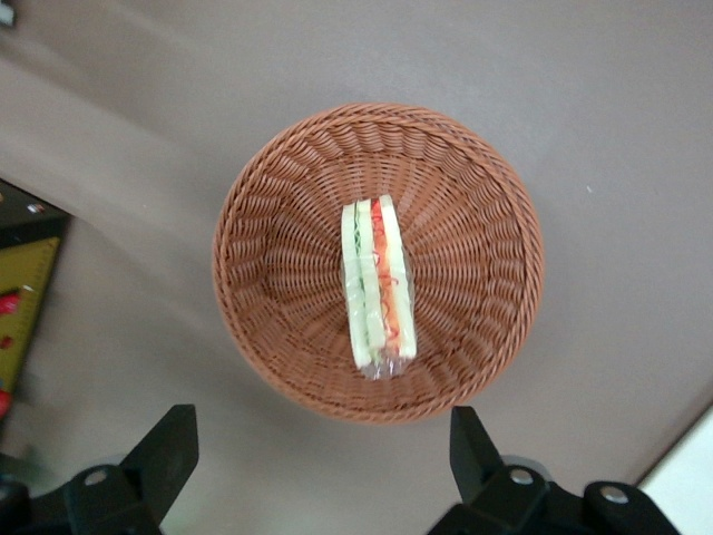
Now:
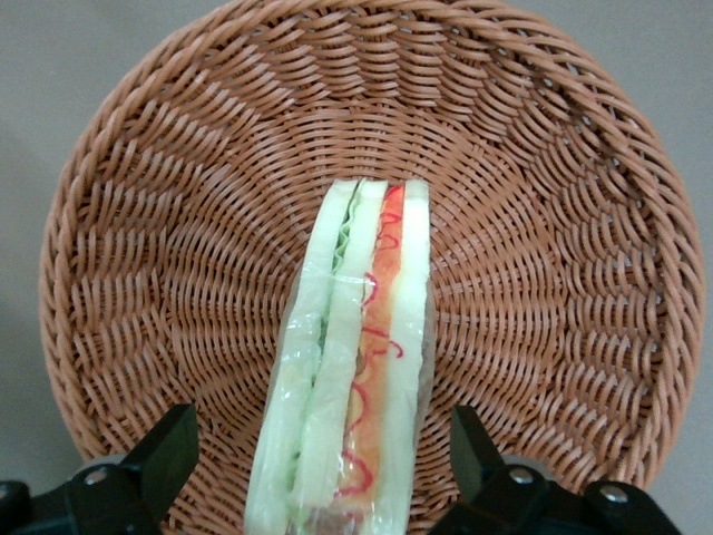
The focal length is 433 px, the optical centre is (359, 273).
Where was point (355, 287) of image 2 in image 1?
[370, 259]
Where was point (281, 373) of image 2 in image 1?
[350, 305]
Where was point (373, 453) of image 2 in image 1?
[396, 323]
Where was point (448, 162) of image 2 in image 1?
[398, 176]
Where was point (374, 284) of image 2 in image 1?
[378, 256]
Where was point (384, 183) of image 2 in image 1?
[369, 200]
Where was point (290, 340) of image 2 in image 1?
[349, 291]
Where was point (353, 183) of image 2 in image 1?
[353, 205]
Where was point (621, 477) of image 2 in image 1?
[522, 309]
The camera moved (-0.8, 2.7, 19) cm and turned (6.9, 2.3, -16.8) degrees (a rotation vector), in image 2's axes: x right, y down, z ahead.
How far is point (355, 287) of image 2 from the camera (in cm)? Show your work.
Same point in image 1: (370, 259)
Lens distortion: small
Without the rotation = (370, 259) rotated by (-6.9, -2.3, 16.8) degrees = (349, 312)
Parallax in y = 312 − 287 = 25 px
Pixels from centre = 312 − 273 = 39 px
Depth = (focal length × move down − pixels from centre × move ahead) / parallax = (433 × 2.7 − 39 × 19) / 25 = (1169.1 − 741) / 25 = 428.1 / 25 = 17.1 cm
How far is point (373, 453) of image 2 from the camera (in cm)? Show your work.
Same point in image 1: (396, 323)
Lens distortion: small
Without the rotation = (396, 323) rotated by (-6.9, -2.3, 16.8) degrees = (355, 382)
Parallax in y = 382 − 453 = -71 px
Pixels from centre = 382 − 273 = 109 px
Depth = (focal length × move down − pixels from centre × move ahead) / parallax = (433 × 2.7 − 109 × 19) / (-71) = (1169.1 − 2071) / (-71) = -901.9 / (-71) = 12.7 cm
